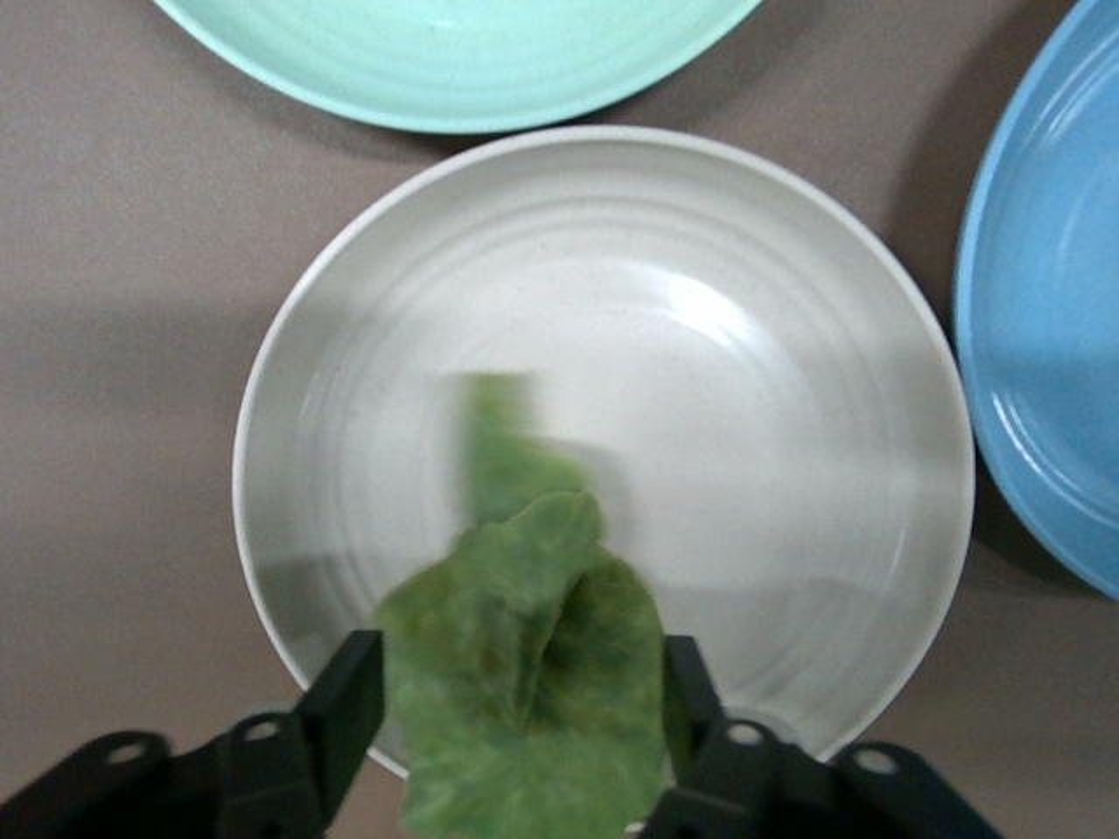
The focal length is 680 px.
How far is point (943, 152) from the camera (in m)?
0.18
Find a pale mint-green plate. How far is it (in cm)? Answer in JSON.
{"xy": [457, 53], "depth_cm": 16.8}
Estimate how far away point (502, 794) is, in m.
0.15
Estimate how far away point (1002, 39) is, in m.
0.17
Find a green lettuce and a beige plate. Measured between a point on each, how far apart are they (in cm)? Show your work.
Green lettuce: at (527, 701), depth ≈ 15.1 cm
Beige plate: at (752, 439), depth ≈ 19.2 cm
Difference across the image ≈ 8.5 cm
Depth difference = 19.2 − 15.1 = 4.1 cm
Distance = √(difference across the image² + depth difference²) = √(8.5² + 4.1²) = 9.4 cm
